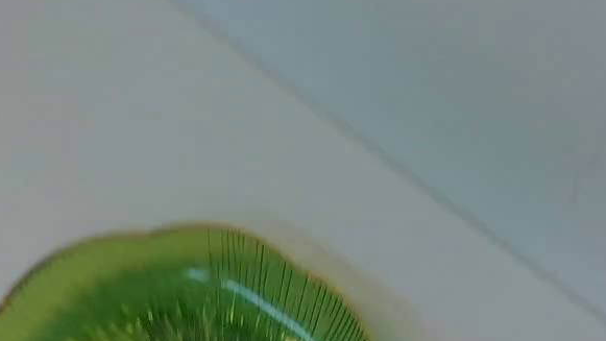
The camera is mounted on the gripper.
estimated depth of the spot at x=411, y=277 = 56.0 cm
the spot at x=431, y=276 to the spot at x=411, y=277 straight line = 1.3 cm
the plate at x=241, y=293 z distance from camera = 52.1 cm
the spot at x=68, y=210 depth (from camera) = 55.3 cm
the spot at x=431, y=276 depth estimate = 56.3 cm
